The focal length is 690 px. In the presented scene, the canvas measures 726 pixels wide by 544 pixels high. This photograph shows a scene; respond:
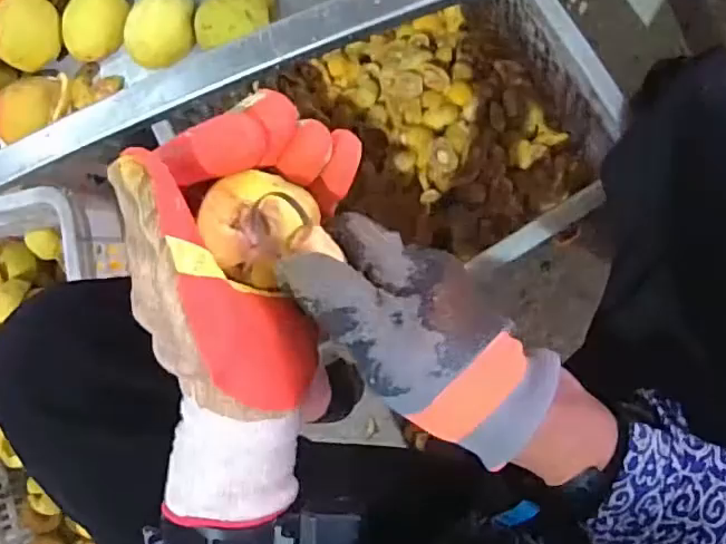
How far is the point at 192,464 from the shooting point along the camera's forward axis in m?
0.318

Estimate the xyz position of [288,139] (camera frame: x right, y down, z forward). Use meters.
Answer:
(-0.034, -0.060, 0.308)

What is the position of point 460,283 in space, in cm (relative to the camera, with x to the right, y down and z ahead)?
(4.5, 0.6, 31.8)

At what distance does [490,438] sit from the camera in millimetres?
307

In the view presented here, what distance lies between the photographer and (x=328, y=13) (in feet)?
1.251

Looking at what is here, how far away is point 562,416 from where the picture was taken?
12.84 inches

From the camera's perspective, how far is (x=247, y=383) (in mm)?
304

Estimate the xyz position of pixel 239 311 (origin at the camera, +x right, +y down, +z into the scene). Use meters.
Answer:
(-0.055, 0.018, 0.302)

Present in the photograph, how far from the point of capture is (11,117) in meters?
0.460

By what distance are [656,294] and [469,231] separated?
0.386 metres

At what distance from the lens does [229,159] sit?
0.996ft

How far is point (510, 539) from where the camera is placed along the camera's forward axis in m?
0.402

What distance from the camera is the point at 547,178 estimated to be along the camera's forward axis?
0.705 meters
